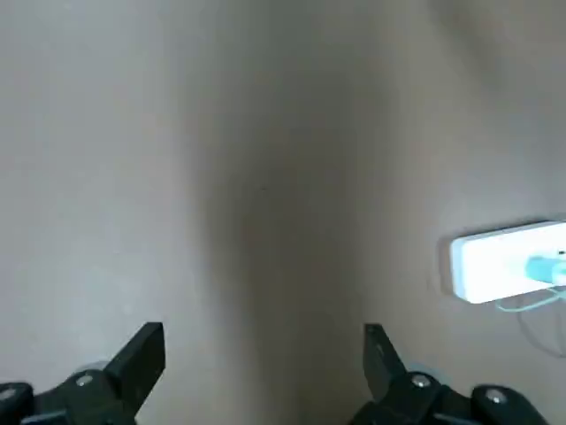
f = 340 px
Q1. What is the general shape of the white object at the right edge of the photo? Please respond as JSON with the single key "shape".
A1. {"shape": "rectangular with rounded corners"}

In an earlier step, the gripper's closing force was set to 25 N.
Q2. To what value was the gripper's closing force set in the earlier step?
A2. The gripper's closing force was set to 25 N.

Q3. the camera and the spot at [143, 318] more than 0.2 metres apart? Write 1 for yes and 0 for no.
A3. 1

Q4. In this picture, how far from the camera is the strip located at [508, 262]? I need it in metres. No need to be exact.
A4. about 0.46 metres

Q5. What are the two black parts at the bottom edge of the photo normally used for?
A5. They are normally used for gripping and holding objects.

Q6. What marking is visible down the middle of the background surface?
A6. A broad, blurred dark band

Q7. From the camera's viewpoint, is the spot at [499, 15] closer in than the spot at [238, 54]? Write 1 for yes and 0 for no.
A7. 0

